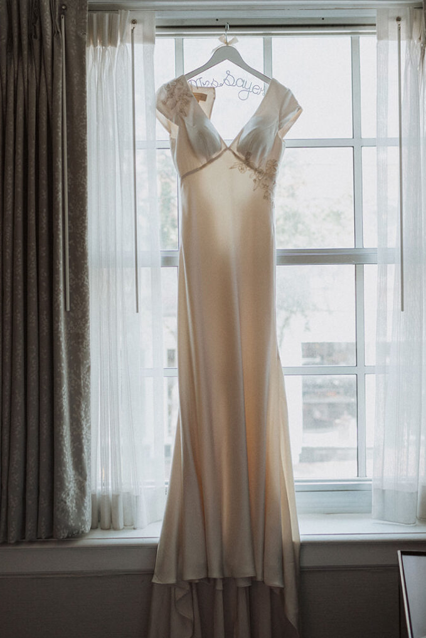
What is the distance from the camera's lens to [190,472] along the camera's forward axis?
2037 millimetres

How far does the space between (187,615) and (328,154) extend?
60.7 inches

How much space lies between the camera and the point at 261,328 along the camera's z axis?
205 cm

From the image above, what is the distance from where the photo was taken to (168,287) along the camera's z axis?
2338 millimetres

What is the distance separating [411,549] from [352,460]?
0.36 m

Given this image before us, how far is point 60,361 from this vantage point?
6.82 feet

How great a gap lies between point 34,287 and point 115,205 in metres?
0.37

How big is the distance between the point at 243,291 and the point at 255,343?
0.16 metres

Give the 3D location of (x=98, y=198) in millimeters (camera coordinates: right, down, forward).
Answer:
(-370, -389, 2160)

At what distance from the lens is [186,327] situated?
2052 millimetres

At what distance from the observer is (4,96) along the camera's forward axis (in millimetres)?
2068

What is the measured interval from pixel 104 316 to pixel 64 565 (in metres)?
0.77

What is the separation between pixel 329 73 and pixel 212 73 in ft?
1.55

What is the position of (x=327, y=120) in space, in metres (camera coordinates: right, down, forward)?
(0.40, -0.69, 2.31)

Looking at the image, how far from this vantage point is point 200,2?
210 cm

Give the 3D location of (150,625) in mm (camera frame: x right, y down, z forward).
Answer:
(-185, 902, 2079)

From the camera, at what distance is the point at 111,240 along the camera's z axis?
217 cm

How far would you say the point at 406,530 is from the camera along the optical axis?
2.18m
